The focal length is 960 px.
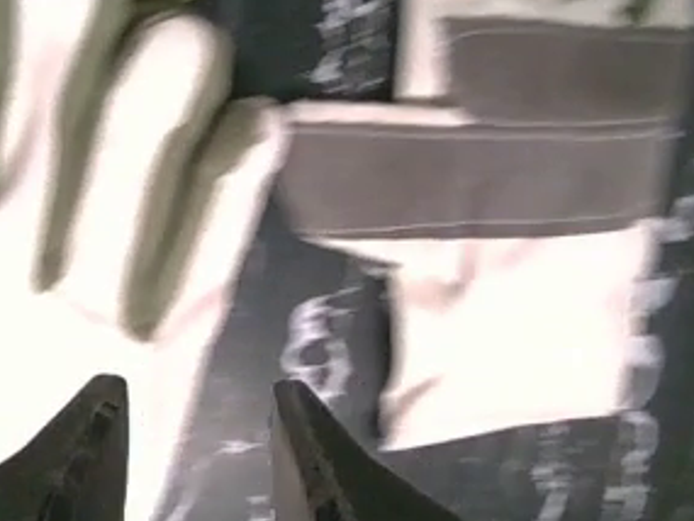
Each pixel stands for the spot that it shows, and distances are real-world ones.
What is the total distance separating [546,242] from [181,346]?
0.474ft

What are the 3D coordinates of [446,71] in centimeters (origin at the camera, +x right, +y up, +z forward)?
(3.3, 6.3, 33.0)

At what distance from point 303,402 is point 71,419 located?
1.25 inches

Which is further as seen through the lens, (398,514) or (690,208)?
(690,208)

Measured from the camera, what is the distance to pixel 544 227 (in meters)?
0.362

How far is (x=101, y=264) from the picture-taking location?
273mm

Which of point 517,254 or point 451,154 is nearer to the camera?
point 451,154

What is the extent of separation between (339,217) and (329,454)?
21.4cm

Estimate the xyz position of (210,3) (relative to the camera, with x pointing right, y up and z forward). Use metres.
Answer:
(-0.041, 0.078, 0.287)

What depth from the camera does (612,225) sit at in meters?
0.385

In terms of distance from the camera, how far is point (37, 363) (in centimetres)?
27.3

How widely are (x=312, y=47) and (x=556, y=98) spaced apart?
97 millimetres

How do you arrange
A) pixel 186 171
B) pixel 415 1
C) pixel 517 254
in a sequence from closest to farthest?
pixel 186 171
pixel 415 1
pixel 517 254

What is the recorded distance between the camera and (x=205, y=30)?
0.276 meters

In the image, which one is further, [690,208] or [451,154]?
[690,208]

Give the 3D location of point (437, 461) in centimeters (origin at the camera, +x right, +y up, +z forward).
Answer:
(3.5, -8.1, 39.3)

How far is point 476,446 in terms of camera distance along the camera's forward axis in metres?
0.403

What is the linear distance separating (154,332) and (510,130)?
0.144 meters

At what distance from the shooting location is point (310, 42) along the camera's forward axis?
1.018 feet

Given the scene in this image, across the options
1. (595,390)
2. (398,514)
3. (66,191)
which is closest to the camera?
(398,514)

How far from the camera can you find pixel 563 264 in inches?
14.70

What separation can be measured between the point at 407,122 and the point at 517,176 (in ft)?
0.164

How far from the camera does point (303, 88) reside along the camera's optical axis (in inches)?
12.31
